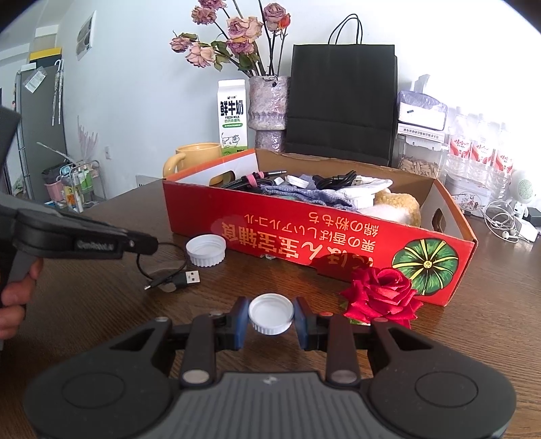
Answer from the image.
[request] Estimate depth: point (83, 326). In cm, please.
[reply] Approximately 16.4 cm.
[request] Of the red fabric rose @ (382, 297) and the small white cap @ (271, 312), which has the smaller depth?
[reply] The small white cap.
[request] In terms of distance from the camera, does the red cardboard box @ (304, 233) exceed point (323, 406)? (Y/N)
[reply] Y.
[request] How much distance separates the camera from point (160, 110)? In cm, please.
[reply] Approximately 92.3 cm.
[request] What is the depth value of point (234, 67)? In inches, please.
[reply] Approximately 26.4 in.
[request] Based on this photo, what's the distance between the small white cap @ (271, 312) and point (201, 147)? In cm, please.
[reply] Approximately 47.3 cm.
